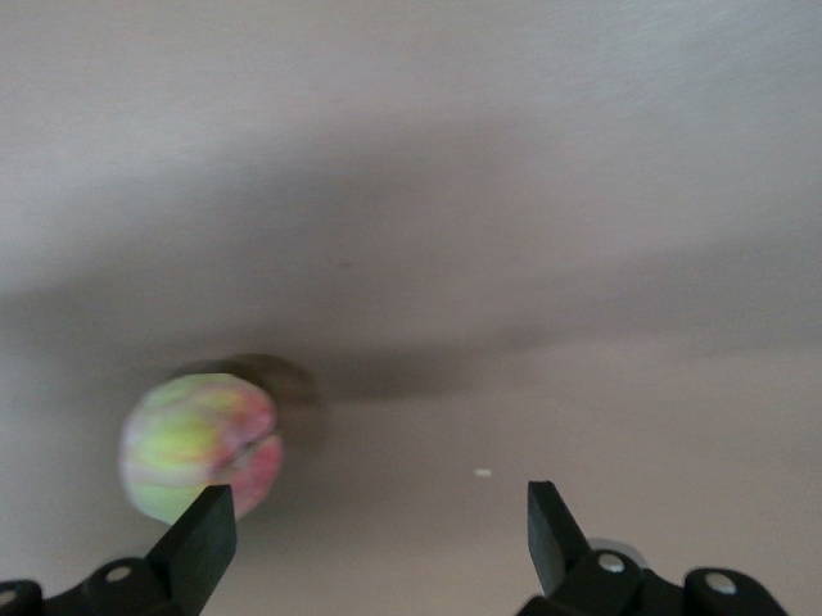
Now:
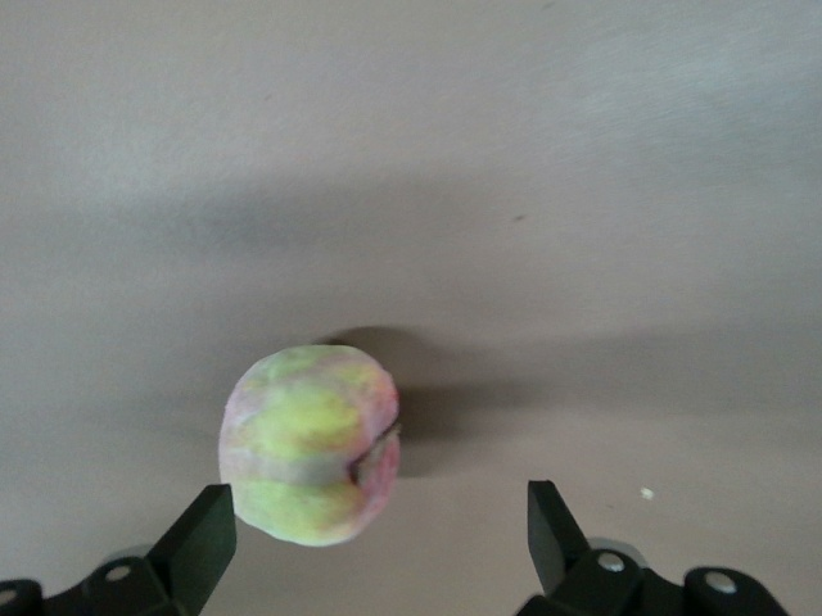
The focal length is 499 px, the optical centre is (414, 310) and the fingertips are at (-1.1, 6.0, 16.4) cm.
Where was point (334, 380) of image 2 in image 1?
[199, 407]
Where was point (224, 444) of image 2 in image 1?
[121, 459]
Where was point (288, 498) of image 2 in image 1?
[168, 497]
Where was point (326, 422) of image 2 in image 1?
[191, 441]
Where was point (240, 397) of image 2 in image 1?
[133, 422]
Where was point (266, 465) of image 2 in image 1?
[150, 474]
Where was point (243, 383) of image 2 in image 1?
[137, 410]
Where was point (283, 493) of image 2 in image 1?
[164, 493]
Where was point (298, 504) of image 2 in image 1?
[176, 500]
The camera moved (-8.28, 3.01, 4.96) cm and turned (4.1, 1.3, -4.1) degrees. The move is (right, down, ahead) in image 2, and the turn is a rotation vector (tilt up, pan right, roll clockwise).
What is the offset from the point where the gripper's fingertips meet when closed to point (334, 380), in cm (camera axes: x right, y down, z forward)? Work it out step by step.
Match in image 1: (199, 407)
Lens distortion: small
Corrected for the turn = (199, 407) rotated by (-4.1, -1.3, 4.1) degrees = (174, 429)
Parallax in x = 174 - 334 = -160 px
Pixels from centre = 174 - 414 = -240 px
Depth = (focal length * move right - pixels from centre * move ahead) / parallax = (499 * (-8.28) - (-240) * 4.96) / (-160) = (-4131.72 - (-1190.4)) / (-160) = -2941.32 / (-160) = 18.4 cm
Right of the camera = (x - centre x) * depth / focal length = (334 - 414) * 18.4 / 499 = -2.9 cm
Down from the camera = (y - centre y) * depth / focal length = (380 - 310) * 18.4 / 499 = 2.6 cm
From the fingertips = (right, down, depth) - fingertips = (-2.9, 2.6, 18.4) - (-1.1, 6.0, 16.4) = (-1.8, -3.4, 2.0) cm
Between the fingers? no
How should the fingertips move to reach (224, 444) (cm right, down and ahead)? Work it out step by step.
Match in image 1: (121, 459)
Lens distortion: small
Corrected for the turn = (121, 459) rotated by (-4.1, -1.3, 4.1) degrees = (87, 478)
Parallax in x = 87 - 224 = -137 px
Pixels from centre = 87 - 414 = -327 px
Depth = (focal length * move right - pixels from centre * move ahead) / parallax = (499 * (-8.28) - (-327) * 4.96) / (-137) = (-4131.72 - (-1621.92)) / (-137) = -2509.8 / (-137) = 18.3 cm
Right of the camera = (x - centre x) * depth / focal length = (224 - 414) * 18.3 / 499 = -7.0 cm
Down from the camera = (y - centre y) * depth / focal length = (444 - 310) * 18.3 / 499 = 4.9 cm
From the fingertips = (right, down, depth) - fingertips = (-7.0, 4.9, 18.3) - (-1.1, 6.0, 16.4) = (-5.9, -1.1, 1.9) cm
Between the fingers? no
